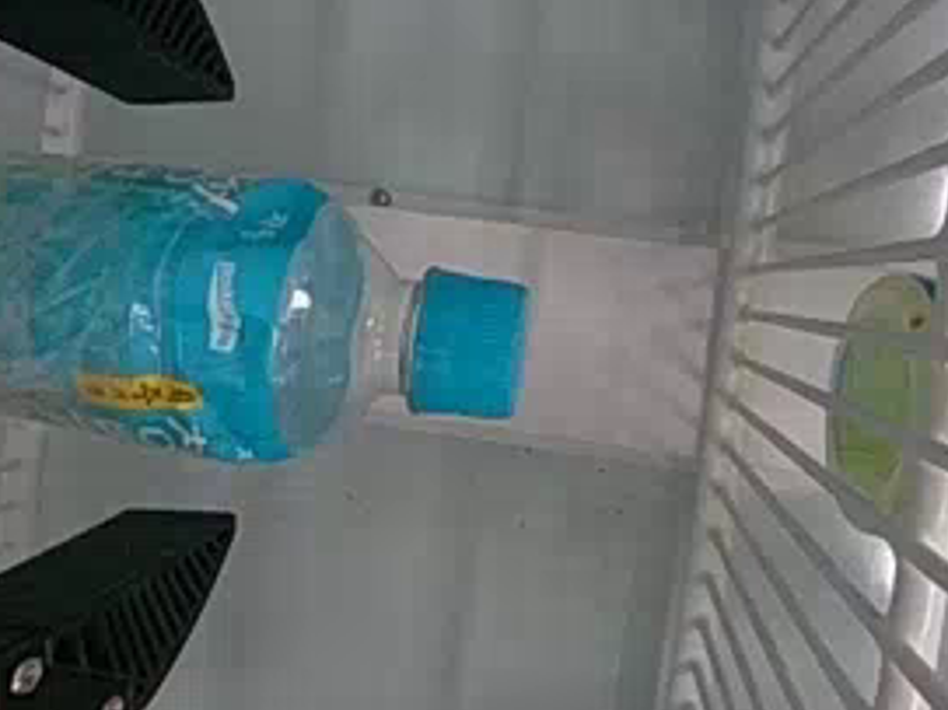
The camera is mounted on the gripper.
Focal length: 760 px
the blue cap width estimate: 0.023 metres
the blue cap camera range: 0.154 metres
